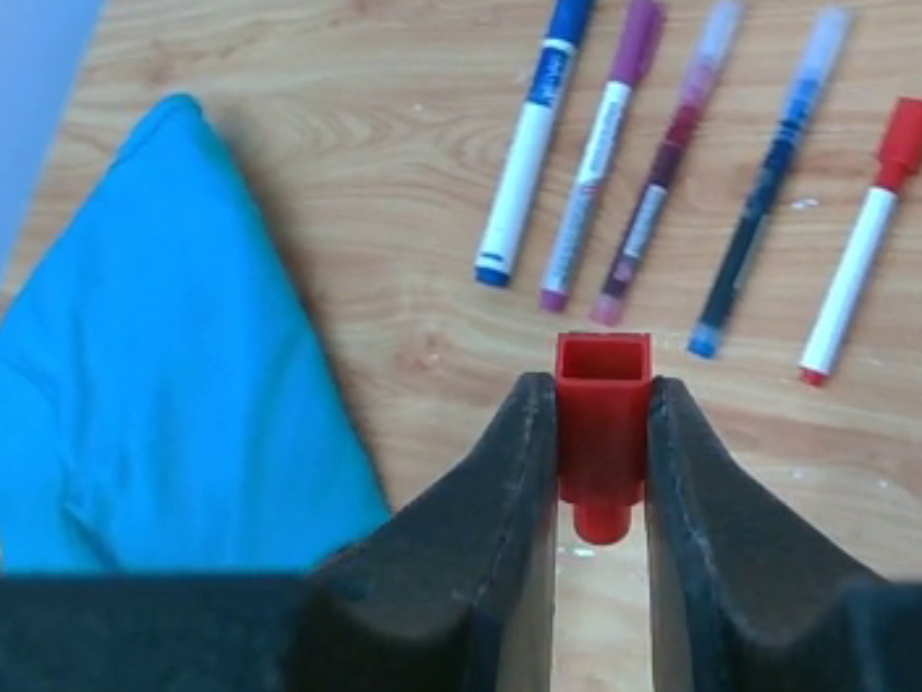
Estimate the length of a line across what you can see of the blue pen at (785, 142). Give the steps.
True size ≈ 14.2 cm
Opposite edges: (701, 356), (839, 8)
Size in pixels = √((839 − 701)² + (356 − 8)²) = 374 px
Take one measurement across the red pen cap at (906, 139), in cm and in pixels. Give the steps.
True size ≈ 3.3 cm
Opposite edges: (888, 190), (920, 101)
Size in pixels = √((920 − 888)² + (190 − 101)²) = 95 px
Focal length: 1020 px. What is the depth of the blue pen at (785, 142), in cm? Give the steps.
Distance from the camera = focal length × true size / size in pixels = 1020 × 14.2 / 374 = 38.7 cm
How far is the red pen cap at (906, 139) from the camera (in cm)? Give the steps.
Distance from the camera = focal length × true size / size in pixels = 1020 × 3.3 / 95 = 35.4 cm
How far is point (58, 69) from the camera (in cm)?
76.7
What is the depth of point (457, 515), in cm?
9.3
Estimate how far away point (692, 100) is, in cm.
41.0
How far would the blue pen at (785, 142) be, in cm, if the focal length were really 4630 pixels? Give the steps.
Distance from the camera = focal length × true size / size in pixels = 4630 × 14.2 / 374 = 175.8 cm
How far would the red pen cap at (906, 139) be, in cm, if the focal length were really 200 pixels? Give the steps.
Distance from the camera = focal length × true size / size in pixels = 200 × 3.3 / 95 = 6.9 cm
